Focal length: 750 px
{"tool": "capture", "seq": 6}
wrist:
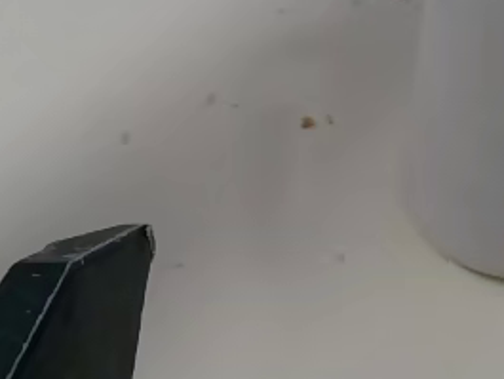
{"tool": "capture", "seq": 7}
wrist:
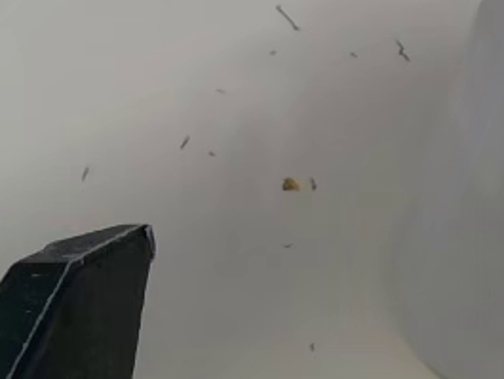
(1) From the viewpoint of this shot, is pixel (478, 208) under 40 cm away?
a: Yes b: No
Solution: a
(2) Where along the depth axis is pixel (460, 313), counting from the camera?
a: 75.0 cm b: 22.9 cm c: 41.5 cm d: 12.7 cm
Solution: b
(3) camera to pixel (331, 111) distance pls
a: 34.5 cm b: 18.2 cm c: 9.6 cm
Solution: a
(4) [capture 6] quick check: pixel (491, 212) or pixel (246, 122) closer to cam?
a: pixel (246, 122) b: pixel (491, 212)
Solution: b
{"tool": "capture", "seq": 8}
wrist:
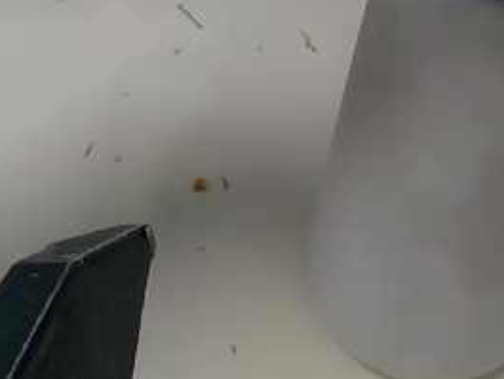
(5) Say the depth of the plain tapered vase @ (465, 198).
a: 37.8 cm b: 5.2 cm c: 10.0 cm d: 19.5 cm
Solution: d
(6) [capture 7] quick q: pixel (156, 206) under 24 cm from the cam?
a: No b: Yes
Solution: a
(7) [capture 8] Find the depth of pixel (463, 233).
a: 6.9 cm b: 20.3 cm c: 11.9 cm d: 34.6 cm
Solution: b
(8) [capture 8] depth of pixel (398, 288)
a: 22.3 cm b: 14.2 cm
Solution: a
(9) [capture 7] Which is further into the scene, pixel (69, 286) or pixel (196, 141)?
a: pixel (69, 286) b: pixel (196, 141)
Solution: b
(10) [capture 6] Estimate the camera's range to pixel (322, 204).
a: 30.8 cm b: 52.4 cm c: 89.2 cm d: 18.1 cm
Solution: a
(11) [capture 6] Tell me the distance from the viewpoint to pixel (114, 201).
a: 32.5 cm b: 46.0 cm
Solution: a
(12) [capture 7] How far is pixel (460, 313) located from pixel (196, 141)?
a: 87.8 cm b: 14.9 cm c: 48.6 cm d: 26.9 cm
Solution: b
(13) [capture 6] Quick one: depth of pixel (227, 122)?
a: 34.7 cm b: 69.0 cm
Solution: a
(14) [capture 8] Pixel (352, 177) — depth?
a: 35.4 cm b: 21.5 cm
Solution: b
